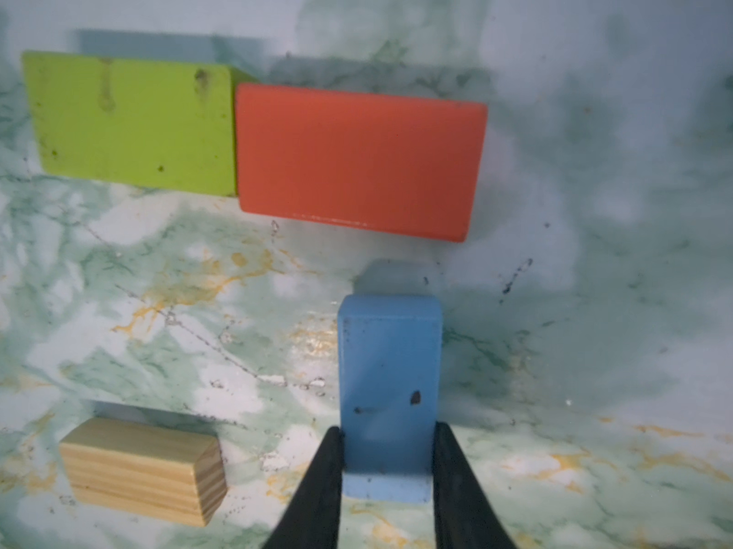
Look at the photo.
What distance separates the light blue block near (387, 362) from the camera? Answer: 0.084 m from the camera.
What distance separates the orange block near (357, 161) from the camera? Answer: 0.074 m from the camera.
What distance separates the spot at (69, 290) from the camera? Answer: 0.122 m from the camera.
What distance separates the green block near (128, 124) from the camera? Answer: 0.083 m from the camera.
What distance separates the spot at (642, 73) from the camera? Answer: 0.071 m from the camera.
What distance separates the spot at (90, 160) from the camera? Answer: 0.088 m from the camera.
